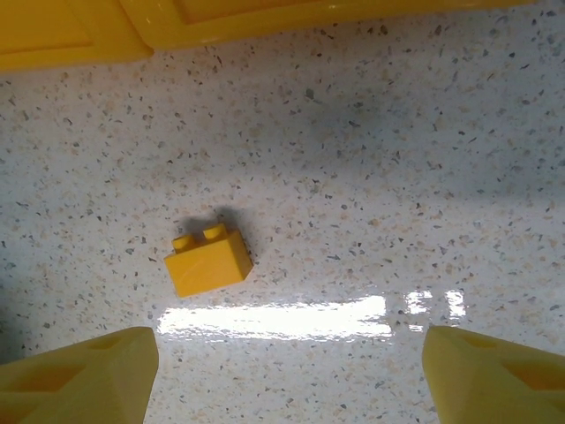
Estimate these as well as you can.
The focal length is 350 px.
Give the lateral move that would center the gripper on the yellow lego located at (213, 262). left 31 mm
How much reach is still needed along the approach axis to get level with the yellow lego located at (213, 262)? ~52 mm
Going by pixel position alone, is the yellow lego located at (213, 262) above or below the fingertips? above
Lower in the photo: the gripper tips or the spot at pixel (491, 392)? the spot at pixel (491, 392)
